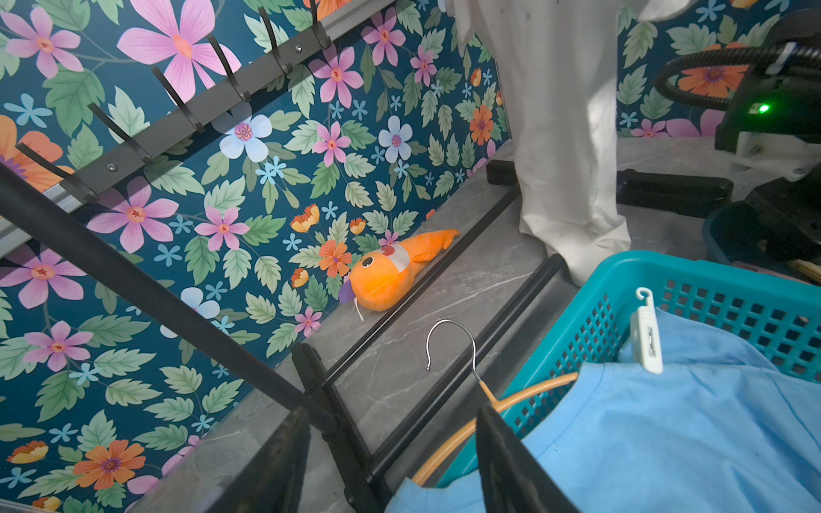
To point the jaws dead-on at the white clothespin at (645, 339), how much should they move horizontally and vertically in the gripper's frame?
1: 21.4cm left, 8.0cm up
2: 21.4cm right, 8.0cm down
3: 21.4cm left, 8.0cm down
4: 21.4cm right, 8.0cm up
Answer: 2: 21.4cm right, 8.0cm down
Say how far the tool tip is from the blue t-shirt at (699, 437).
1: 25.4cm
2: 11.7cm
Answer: 1: 25.4cm
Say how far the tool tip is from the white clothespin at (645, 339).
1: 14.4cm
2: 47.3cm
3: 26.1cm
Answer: 3: 26.1cm
